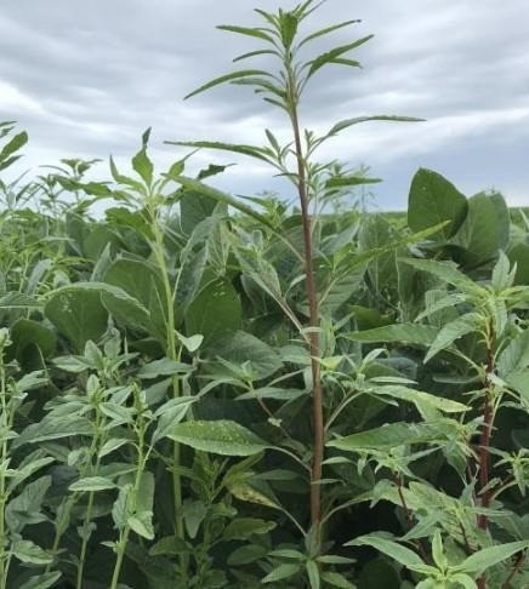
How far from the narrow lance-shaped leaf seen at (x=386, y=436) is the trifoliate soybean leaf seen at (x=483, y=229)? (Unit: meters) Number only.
0.58
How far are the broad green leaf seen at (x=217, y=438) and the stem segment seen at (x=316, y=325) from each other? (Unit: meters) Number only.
0.15
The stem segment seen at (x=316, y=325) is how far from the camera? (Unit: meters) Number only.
1.26
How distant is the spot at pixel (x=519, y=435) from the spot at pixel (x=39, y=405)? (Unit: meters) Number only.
0.56
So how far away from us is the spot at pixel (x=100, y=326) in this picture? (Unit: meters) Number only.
1.49
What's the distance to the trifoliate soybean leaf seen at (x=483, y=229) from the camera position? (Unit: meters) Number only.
1.65
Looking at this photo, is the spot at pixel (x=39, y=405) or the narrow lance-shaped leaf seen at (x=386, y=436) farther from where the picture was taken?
spot at pixel (x=39, y=405)
